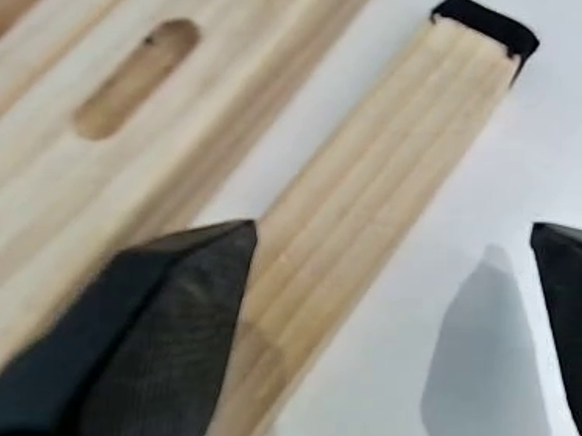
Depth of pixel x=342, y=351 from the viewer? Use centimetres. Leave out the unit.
10.0

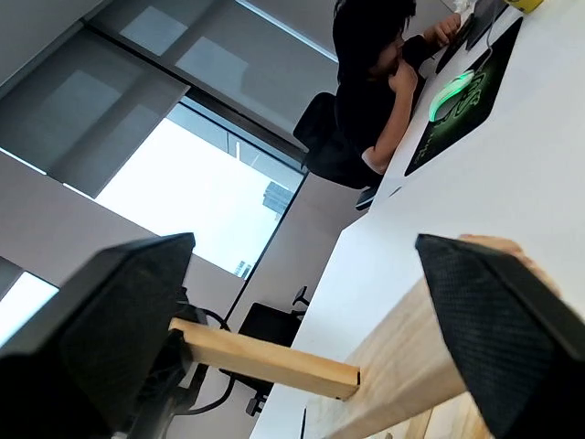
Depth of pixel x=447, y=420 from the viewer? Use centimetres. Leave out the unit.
20.3

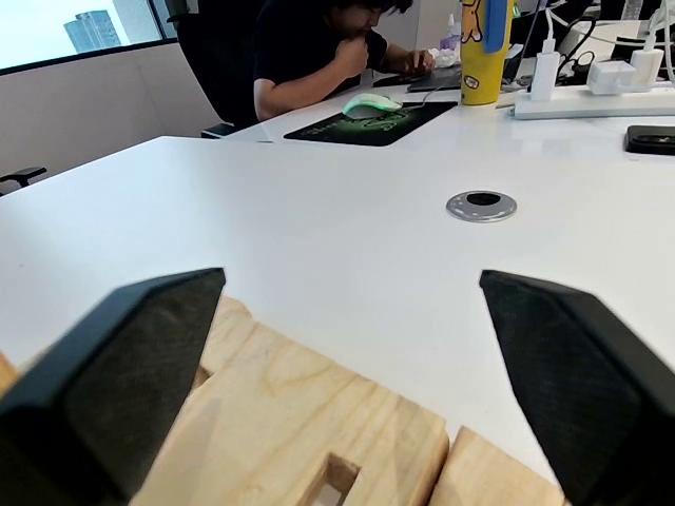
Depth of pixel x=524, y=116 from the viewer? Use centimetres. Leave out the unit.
48.9

